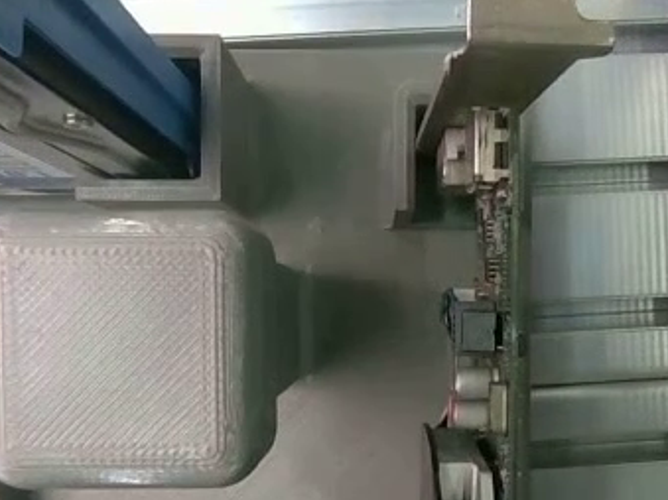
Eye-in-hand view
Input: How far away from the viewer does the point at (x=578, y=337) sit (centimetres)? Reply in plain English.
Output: Maybe 21.9cm.
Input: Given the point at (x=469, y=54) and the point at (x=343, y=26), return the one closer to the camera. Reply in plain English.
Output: the point at (x=469, y=54)
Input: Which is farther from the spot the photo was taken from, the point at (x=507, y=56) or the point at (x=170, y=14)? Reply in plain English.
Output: The point at (x=170, y=14) is the farther one.
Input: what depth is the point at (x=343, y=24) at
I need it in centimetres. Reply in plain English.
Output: Looks like 23.2cm.
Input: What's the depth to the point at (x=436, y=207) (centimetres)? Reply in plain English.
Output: 20.2cm or so.
